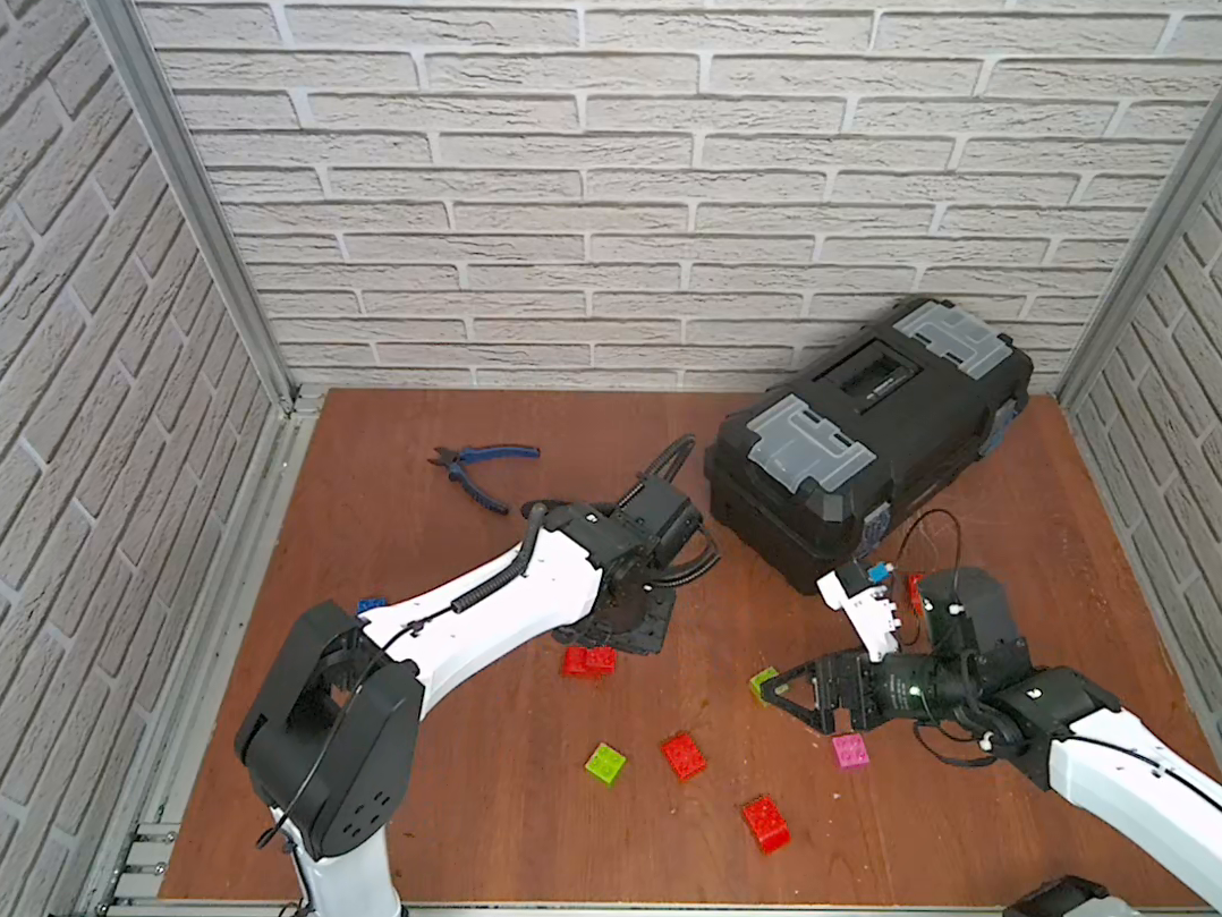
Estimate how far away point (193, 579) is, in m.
1.034
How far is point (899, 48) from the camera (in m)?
0.882
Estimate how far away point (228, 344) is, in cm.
111.7
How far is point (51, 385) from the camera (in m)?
0.768
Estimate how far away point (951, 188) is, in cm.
102.1
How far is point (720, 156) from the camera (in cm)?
98.8
